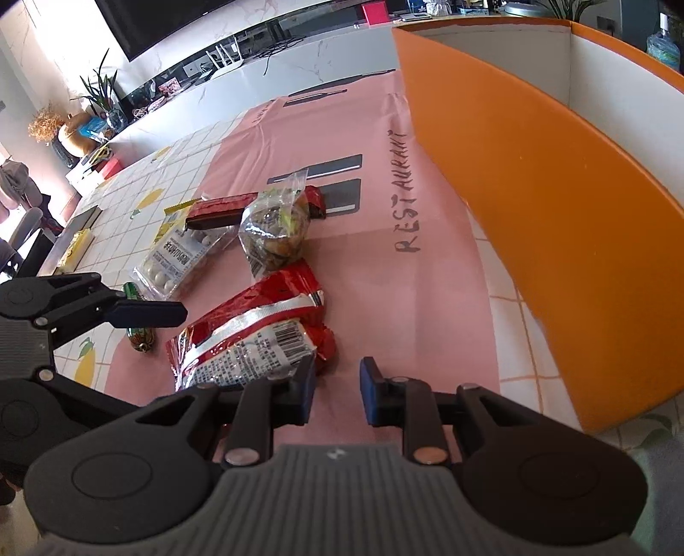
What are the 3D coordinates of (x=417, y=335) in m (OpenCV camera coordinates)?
(0.043, 0.026, 0.172)

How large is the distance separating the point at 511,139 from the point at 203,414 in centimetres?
15.4

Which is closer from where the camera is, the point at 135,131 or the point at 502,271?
the point at 502,271

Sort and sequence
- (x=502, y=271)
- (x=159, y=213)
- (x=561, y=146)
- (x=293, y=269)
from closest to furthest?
1. (x=561, y=146)
2. (x=502, y=271)
3. (x=293, y=269)
4. (x=159, y=213)

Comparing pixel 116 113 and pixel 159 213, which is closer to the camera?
pixel 159 213

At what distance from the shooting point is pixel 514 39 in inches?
7.95

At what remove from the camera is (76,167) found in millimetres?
1630

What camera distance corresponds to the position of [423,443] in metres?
0.060

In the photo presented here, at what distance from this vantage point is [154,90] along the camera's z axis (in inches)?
63.19

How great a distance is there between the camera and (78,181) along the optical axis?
5.680 ft

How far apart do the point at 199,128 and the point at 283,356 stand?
193.0 cm

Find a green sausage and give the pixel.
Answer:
(139, 334)

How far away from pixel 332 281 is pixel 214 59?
195.9 cm

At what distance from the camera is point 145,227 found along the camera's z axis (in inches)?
13.84

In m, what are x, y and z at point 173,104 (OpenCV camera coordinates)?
(-0.960, -1.072, 1.463)

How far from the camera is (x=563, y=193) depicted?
90mm

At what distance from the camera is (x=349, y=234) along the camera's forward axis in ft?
0.760

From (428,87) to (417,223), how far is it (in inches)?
4.05
